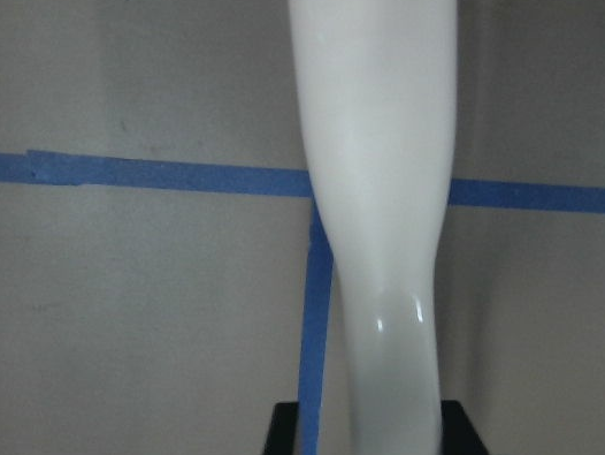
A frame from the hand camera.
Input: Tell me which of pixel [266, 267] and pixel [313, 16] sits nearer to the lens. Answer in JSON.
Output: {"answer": "pixel [313, 16]"}
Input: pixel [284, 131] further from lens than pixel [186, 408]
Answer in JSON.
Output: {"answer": false}
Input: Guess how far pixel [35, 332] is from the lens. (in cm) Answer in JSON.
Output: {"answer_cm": 20.3}
